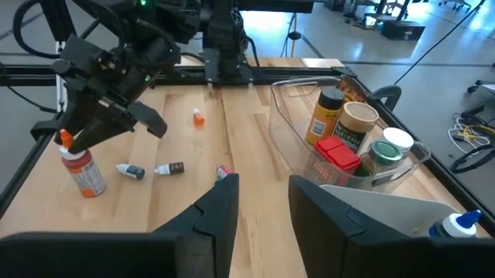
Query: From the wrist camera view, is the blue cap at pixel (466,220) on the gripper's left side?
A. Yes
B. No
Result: B.
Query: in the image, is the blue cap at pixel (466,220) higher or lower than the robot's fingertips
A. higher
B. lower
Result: B.
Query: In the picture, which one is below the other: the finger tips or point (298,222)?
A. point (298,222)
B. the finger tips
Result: A.
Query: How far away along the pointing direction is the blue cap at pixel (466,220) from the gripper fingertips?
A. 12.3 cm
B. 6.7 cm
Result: A.
